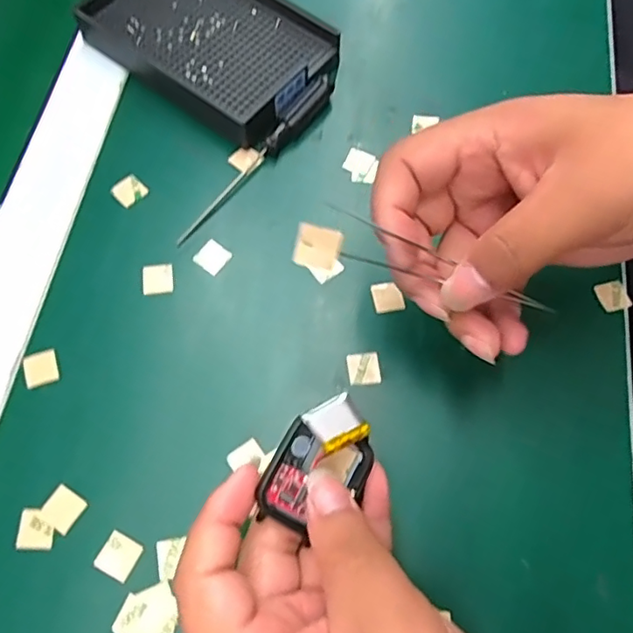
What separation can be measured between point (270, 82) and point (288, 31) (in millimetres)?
43

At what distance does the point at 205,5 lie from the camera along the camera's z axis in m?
0.347

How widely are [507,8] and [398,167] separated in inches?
10.28

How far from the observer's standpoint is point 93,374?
274 millimetres

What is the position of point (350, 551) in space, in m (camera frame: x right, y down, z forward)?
(0.011, 0.080, 0.190)

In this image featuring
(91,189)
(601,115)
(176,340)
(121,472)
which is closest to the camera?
(601,115)

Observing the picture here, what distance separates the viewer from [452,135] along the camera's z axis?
8.45 inches

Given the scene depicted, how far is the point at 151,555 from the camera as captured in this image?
0.797 feet

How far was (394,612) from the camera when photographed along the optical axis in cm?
17.0

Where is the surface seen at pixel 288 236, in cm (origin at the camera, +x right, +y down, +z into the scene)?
(-1.5, -4.3, 30.3)

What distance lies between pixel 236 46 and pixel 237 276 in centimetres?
14.7

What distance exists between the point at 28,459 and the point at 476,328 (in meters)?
0.209

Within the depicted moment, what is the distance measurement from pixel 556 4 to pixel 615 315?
24.2cm

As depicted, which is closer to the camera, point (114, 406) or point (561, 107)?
point (561, 107)

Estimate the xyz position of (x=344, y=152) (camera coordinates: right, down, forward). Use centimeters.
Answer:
(1.6, -9.6, 32.6)

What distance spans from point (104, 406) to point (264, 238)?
0.119m

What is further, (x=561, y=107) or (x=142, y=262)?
(x=142, y=262)

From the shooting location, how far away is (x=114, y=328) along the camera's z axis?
28.2 cm

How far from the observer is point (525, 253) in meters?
0.200

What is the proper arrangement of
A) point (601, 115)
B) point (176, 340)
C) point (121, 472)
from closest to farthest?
point (601, 115) < point (121, 472) < point (176, 340)

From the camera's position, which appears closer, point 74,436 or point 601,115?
point 601,115

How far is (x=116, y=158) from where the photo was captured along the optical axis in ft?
1.053

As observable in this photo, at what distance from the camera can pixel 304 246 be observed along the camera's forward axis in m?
0.203
